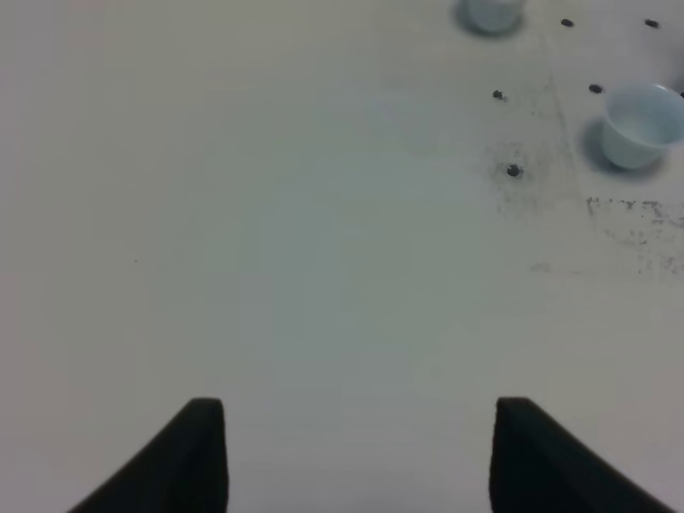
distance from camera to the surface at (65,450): 33.6 centimetres
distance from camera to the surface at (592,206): 44.1 centimetres
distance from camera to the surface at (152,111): 47.0 centimetres
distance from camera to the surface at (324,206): 43.0 centimetres
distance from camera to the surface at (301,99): 48.4 centimetres
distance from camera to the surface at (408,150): 46.1 centimetres
